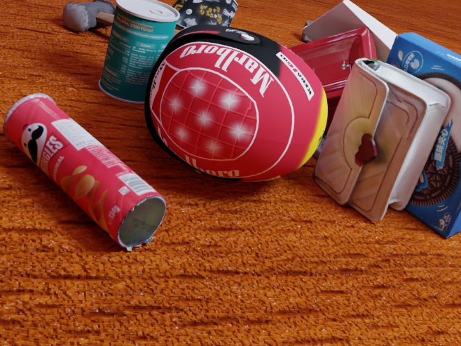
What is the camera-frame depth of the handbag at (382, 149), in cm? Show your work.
Edge pixels: (407, 72), (350, 206)
Real span parallel to the image plane: about 20.6 cm
Span in the image = sqrt((407 - 350)^2 + (206 - 72)^2) = 146 px
Focal length: about 640 px
Depth = focal length * real span / span in the image = 640 * 20.6 / 146 = 90.3 cm
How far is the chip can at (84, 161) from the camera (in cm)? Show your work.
Edge pixels: (12, 107), (155, 233)
Real span parallel to the image plane: about 21.9 cm
Span in the image = sqrt((155 - 12)^2 + (233 - 107)^2) = 191 px
Depth = focal length * real span / span in the image = 640 * 21.9 / 191 = 73.4 cm
